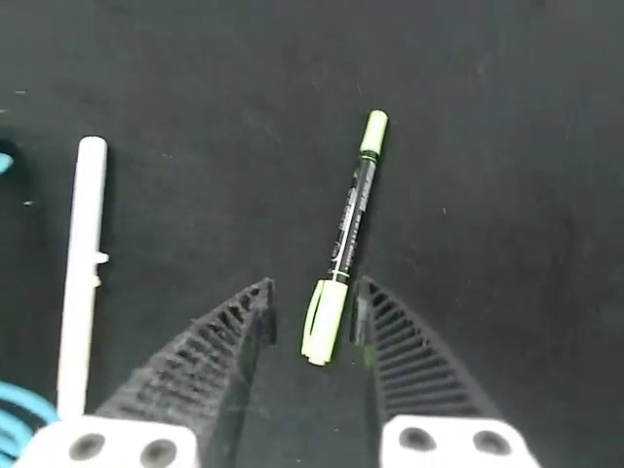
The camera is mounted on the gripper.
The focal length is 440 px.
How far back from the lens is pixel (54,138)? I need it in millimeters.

about 247 mm

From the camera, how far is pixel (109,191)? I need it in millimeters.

about 243 mm

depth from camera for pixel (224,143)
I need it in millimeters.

about 248 mm

